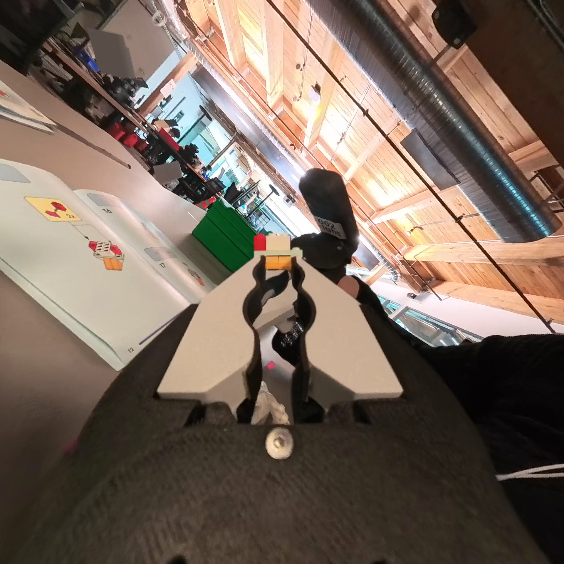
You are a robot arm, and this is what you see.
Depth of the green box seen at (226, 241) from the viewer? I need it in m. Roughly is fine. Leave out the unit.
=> 0.5
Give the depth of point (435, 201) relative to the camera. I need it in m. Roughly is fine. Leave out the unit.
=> 3.6
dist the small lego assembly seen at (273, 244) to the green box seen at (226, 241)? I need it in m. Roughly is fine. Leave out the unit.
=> 0.4
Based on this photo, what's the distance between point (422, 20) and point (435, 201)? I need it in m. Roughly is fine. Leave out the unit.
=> 2.1
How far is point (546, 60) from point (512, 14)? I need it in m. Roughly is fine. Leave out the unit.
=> 0.4
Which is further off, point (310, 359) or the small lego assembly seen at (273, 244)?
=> small lego assembly seen at (273, 244)
